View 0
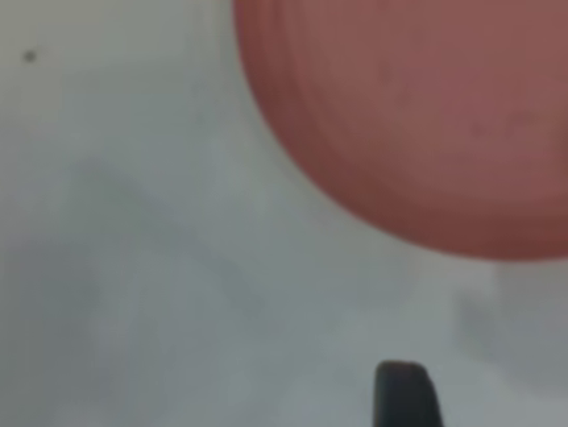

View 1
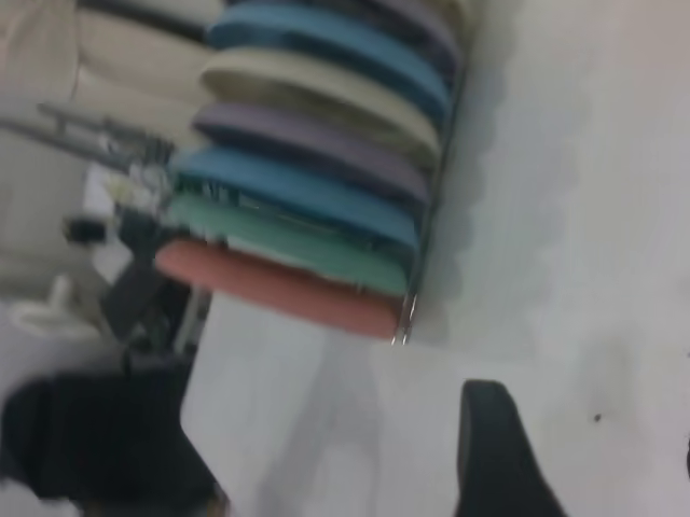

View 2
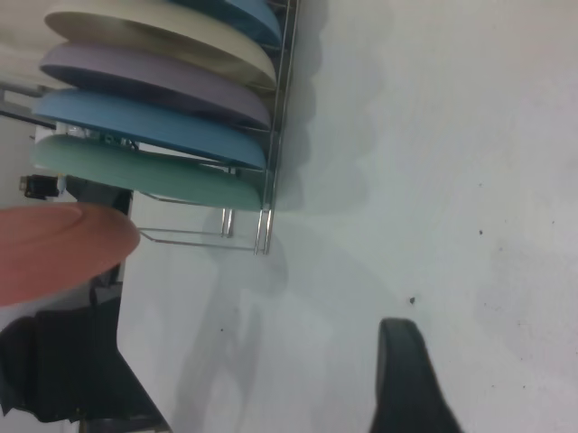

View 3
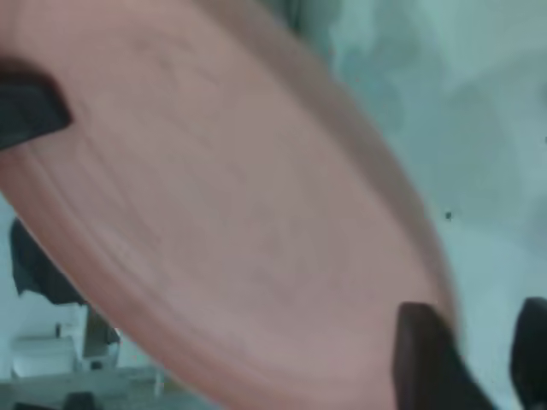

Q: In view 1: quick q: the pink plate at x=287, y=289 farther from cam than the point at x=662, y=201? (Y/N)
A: Y
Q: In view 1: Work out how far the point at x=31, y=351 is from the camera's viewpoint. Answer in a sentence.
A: It's roughly 276.7 cm from the lens.
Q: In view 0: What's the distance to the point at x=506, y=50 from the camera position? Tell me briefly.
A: Looks like 29.3 cm.
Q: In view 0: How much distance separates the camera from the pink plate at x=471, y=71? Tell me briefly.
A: Maybe 29.6 cm.
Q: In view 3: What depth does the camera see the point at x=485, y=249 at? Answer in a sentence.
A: The depth is 23.9 cm.
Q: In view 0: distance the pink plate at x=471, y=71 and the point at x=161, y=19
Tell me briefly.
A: Close to 13.3 cm.
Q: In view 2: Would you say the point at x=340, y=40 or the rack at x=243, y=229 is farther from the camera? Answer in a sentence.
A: It's the rack at x=243, y=229.
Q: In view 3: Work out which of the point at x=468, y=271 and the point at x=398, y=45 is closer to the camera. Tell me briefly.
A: The point at x=468, y=271.
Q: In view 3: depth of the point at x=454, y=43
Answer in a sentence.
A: It's 25.6 cm away.
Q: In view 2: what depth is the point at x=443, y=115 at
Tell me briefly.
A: Roughly 33.2 cm.
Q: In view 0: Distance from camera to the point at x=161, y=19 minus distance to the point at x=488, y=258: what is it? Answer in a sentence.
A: I'd say 6.0 cm.
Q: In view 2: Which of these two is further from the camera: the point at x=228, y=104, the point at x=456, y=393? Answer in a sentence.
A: The point at x=228, y=104 is the farther one.
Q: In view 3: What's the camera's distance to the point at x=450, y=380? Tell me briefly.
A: 9.1 cm from the camera.
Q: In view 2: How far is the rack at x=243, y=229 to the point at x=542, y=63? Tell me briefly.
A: Estimated: 33.7 cm.
